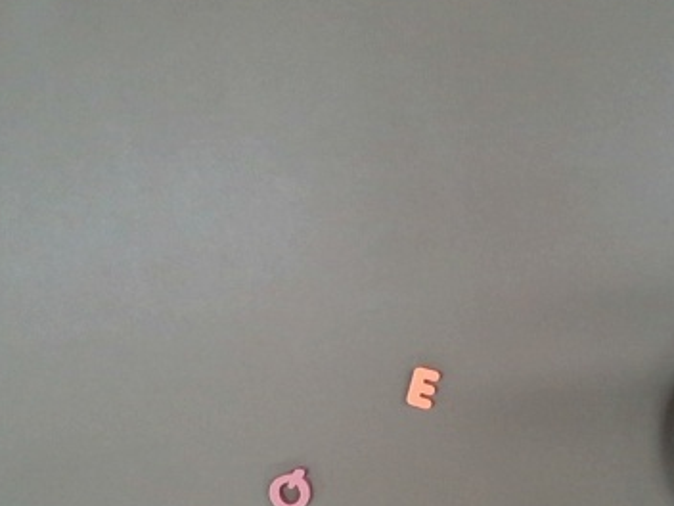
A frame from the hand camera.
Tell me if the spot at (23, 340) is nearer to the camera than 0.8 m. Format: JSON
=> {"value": true}
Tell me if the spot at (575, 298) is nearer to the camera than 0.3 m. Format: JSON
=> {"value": false}
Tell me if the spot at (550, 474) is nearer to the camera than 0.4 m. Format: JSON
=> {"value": false}
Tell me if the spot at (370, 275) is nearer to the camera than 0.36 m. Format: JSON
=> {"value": false}
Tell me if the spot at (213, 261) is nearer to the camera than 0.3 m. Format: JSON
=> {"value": false}
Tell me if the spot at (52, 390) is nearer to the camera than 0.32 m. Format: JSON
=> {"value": false}
